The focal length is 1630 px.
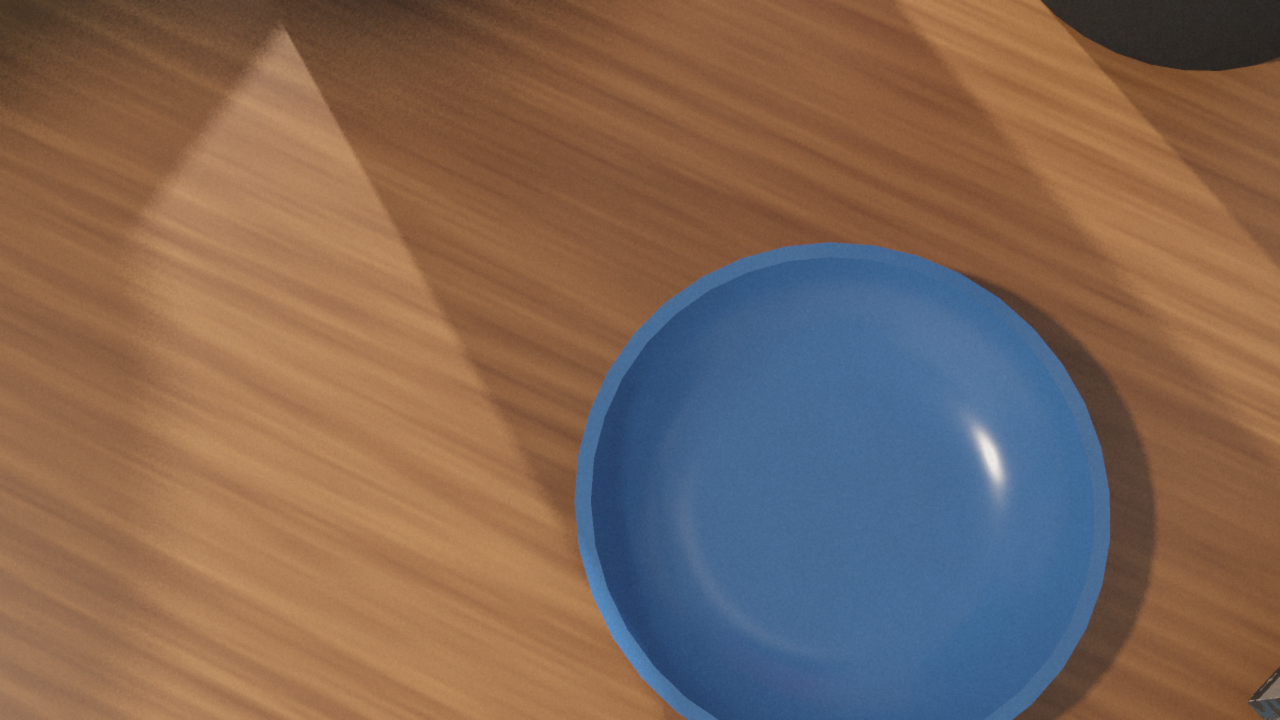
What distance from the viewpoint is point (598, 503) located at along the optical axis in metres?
0.303

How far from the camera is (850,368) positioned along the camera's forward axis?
0.325 m

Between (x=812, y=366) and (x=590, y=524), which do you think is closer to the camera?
(x=590, y=524)

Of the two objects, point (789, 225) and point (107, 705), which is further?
point (789, 225)

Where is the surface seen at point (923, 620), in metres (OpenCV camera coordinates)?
(0.054, 0.050, 0.313)

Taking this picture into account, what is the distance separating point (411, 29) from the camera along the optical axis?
34.5 cm

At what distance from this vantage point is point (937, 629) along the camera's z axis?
312 millimetres

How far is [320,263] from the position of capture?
332 mm

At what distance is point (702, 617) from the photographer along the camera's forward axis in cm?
31.0

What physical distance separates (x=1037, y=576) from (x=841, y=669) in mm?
41

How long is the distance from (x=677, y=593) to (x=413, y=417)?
0.063 m

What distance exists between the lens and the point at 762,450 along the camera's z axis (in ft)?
1.052

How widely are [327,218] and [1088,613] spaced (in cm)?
16.8

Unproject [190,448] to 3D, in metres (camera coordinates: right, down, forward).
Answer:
(-0.089, 0.017, 0.322)

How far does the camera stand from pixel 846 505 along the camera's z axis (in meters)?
0.318

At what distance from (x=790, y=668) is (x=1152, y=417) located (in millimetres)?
90

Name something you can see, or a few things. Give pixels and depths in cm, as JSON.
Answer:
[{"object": "bowl", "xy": [842, 495], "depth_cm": 31.9}]
